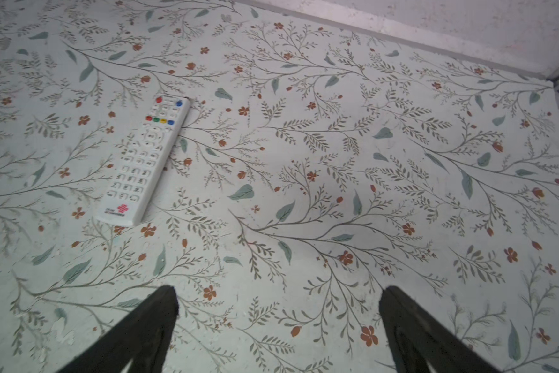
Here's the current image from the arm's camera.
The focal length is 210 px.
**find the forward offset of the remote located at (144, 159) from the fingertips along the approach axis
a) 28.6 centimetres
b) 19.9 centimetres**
b) 19.9 centimetres

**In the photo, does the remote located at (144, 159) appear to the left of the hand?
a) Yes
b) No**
a) Yes

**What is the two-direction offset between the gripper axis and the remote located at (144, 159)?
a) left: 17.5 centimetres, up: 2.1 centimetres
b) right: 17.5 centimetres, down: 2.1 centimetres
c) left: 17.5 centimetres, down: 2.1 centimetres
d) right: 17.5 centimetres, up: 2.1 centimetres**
c) left: 17.5 centimetres, down: 2.1 centimetres

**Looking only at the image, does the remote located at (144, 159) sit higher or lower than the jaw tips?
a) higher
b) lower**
a) higher

